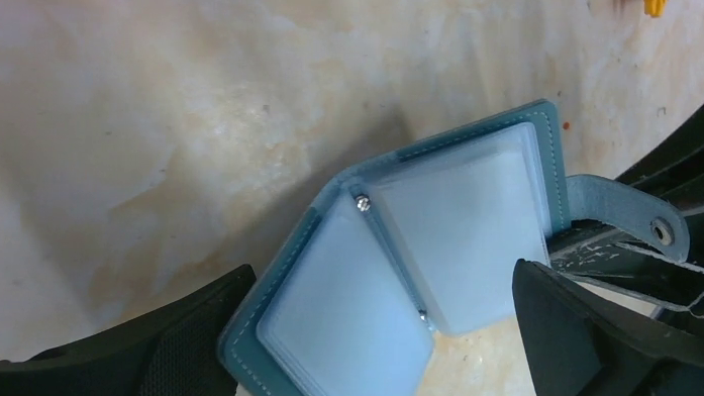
### What is the current distance between the fingertips and the card holder located at <420, 225>? A rough figure will do.
2 cm

